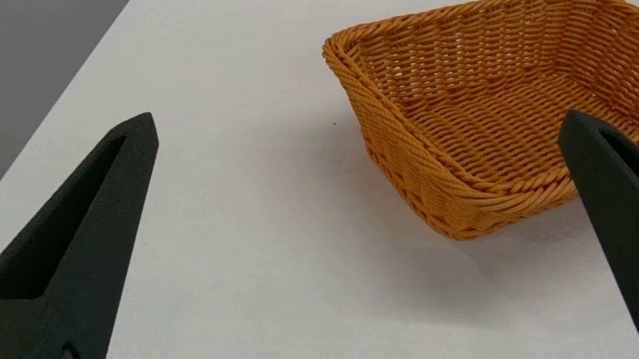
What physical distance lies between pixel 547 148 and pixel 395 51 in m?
0.155

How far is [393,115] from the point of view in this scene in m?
0.343

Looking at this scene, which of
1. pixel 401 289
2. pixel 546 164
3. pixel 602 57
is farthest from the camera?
pixel 602 57

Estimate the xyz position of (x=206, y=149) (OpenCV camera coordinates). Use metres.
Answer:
(-0.090, -0.025, 0.427)

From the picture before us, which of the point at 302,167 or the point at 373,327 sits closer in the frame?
the point at 373,327

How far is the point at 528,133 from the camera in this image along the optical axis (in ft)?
1.531

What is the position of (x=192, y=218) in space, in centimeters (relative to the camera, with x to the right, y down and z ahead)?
(-8.9, 2.7, 37.8)

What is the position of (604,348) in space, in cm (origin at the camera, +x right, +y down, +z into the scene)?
(17.6, 10.4, 33.2)

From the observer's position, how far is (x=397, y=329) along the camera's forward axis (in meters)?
0.330

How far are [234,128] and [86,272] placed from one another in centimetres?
37.0

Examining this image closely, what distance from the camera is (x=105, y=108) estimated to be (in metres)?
0.454

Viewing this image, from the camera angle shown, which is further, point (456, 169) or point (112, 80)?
point (112, 80)

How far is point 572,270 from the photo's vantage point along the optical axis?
37.1 centimetres

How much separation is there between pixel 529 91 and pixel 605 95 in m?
0.071

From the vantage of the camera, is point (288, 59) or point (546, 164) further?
point (288, 59)

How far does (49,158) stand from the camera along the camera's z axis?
16.05 inches

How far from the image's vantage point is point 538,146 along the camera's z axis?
0.455 meters

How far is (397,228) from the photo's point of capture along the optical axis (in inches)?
15.14

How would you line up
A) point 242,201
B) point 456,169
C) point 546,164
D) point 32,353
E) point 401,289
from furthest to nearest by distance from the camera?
point 546,164
point 242,201
point 401,289
point 456,169
point 32,353

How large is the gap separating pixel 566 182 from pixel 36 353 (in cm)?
30.6

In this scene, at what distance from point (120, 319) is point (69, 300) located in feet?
0.870

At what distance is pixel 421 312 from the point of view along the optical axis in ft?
1.114

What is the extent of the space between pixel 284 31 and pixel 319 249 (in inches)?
11.20
